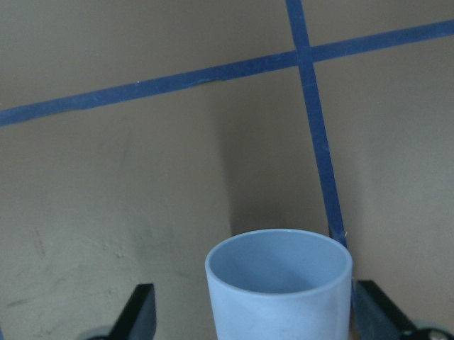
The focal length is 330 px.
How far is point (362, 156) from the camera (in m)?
0.218
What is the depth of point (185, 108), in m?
0.209
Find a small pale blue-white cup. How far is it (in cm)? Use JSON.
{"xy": [278, 302], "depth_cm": 14.5}
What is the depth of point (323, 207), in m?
0.220
